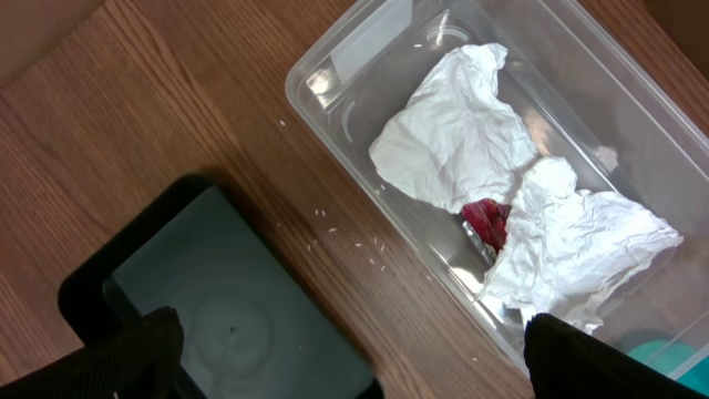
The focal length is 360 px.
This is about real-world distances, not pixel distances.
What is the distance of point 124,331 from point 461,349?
324mm

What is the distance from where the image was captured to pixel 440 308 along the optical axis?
0.34 metres

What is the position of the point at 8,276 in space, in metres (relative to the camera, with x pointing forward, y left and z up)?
(0.371, 0.362, -0.078)

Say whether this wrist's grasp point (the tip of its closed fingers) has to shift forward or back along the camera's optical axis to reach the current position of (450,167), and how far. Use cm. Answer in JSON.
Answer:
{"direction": "forward", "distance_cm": 21.3}

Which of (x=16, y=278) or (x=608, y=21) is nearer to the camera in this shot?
(x=608, y=21)

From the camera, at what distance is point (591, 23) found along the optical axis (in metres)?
0.23

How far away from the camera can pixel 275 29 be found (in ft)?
1.17

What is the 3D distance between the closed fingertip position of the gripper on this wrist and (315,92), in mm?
234

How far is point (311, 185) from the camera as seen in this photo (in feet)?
1.15

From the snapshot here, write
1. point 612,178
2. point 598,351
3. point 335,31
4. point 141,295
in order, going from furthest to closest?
point 141,295, point 612,178, point 335,31, point 598,351

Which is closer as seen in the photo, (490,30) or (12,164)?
(490,30)

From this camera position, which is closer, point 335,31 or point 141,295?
point 335,31

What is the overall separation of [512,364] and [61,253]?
463 mm

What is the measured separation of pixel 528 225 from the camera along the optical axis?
28.9 cm

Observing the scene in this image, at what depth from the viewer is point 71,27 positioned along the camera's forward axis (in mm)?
369

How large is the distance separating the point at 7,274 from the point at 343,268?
0.35m

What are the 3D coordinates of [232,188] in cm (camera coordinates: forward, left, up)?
(35.7, 12.3, 1.2)

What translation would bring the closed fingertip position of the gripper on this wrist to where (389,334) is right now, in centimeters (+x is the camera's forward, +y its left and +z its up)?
(25.0, -3.3, -9.4)

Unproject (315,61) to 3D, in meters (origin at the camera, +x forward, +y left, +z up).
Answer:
(0.253, 0.029, 0.098)

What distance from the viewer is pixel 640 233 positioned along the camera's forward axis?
311 millimetres

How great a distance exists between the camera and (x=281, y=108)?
1.162 ft

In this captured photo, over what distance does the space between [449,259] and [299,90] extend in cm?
20.5

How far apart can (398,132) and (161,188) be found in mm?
243

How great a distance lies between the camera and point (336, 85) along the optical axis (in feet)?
1.03

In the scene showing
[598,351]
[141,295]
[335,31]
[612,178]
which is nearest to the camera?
[598,351]

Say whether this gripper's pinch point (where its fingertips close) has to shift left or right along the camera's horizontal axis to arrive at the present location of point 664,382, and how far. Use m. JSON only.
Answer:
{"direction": "right", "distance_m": 0.053}

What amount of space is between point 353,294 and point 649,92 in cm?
27.7
